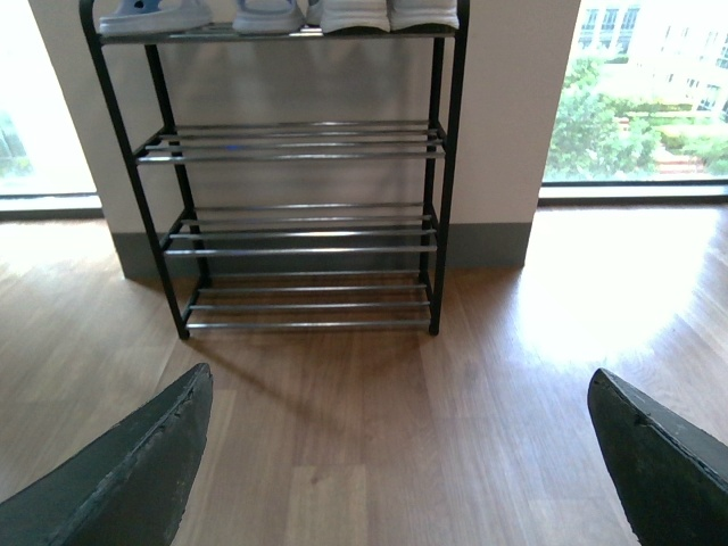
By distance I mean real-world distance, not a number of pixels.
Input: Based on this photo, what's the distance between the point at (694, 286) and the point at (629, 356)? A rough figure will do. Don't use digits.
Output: thirty-four centimetres
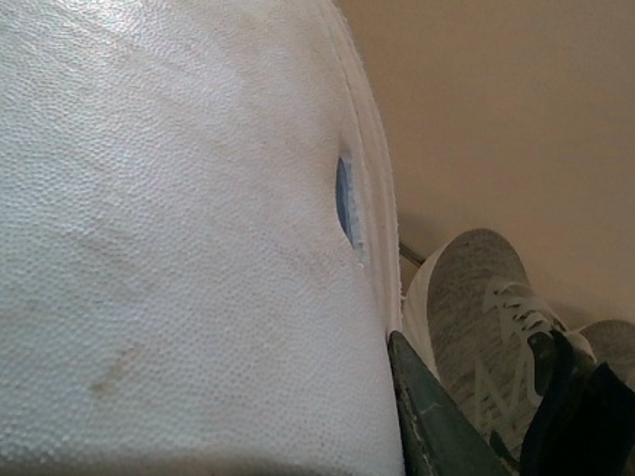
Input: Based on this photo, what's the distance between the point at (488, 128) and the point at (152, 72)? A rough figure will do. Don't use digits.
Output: thirty-three centimetres
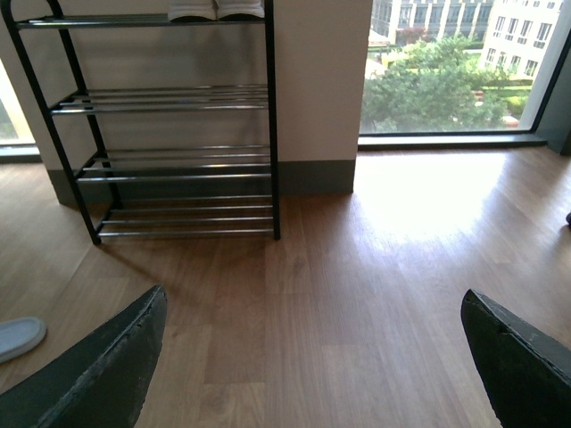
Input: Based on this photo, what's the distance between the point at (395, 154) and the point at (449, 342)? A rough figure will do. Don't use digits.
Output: ninety-two centimetres
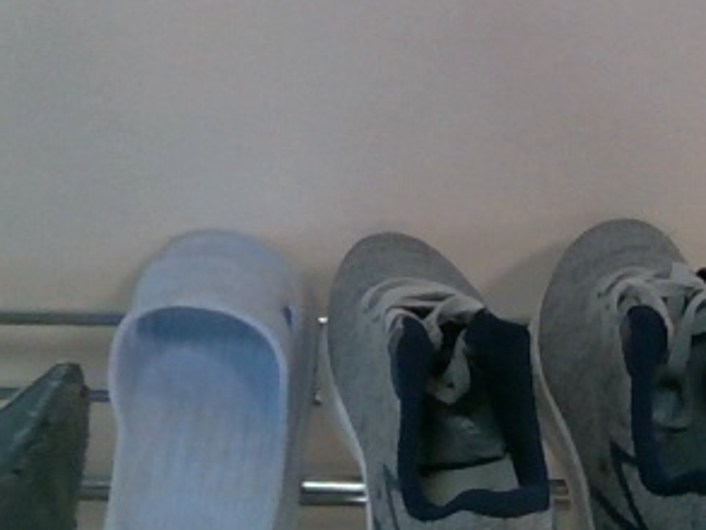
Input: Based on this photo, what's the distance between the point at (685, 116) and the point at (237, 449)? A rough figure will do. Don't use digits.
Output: twenty-eight centimetres
